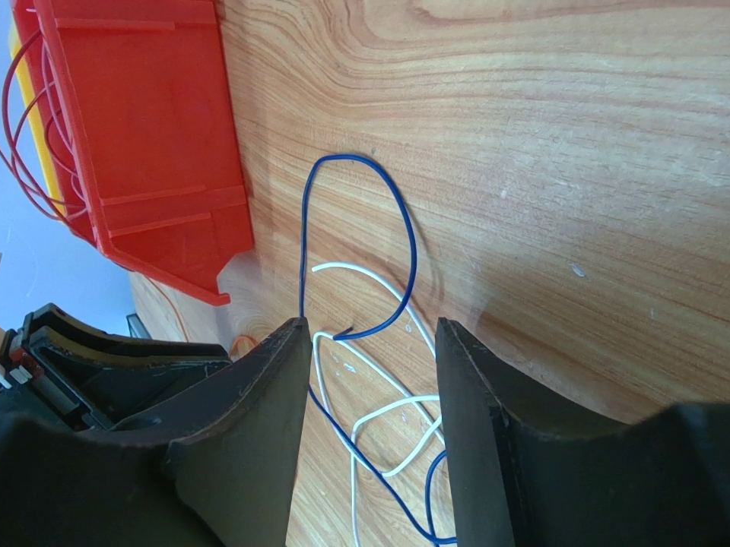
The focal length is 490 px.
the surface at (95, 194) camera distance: 22 cm
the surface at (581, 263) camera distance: 12 cm
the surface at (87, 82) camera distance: 22 cm
